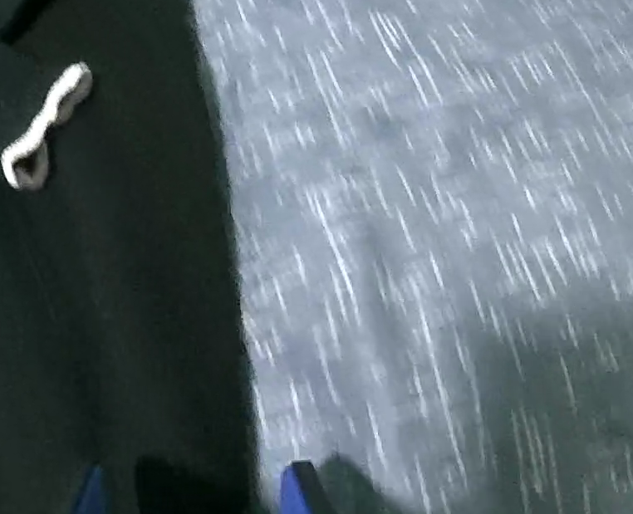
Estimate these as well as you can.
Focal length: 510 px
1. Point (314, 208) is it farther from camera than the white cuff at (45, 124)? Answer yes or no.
no
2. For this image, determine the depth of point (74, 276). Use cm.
about 17.0 cm
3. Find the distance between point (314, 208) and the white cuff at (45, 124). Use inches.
about 4.6 in
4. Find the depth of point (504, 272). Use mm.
about 138 mm
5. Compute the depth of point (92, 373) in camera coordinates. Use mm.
about 155 mm
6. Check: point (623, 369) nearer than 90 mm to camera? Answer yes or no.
no
